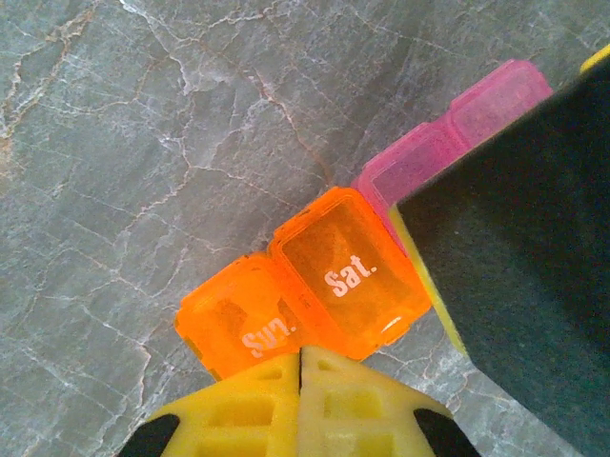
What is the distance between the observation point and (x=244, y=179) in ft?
0.38

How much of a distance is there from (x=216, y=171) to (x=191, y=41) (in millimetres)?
41

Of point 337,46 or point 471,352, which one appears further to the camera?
point 337,46

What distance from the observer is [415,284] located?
0.10m

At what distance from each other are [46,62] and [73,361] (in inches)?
3.61

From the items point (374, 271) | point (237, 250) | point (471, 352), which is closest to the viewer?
point (471, 352)

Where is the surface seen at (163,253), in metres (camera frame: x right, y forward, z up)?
(-0.042, 0.115, -0.007)

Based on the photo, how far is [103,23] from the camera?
11.4 cm

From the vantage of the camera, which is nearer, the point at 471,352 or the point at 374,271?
the point at 471,352

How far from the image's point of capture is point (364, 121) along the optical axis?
0.387 ft

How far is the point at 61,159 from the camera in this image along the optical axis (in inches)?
4.46

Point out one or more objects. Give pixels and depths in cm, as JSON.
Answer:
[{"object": "containers", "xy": [314, 295], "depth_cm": 9.4}]

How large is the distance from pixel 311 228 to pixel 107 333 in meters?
0.07

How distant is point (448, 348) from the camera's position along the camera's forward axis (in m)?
0.12

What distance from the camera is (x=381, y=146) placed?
0.388 ft

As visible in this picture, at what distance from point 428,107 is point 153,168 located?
88 mm

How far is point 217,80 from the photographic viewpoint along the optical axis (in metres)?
0.12

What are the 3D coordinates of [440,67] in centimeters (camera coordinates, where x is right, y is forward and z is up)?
(4.5, 11.9, 5.2)
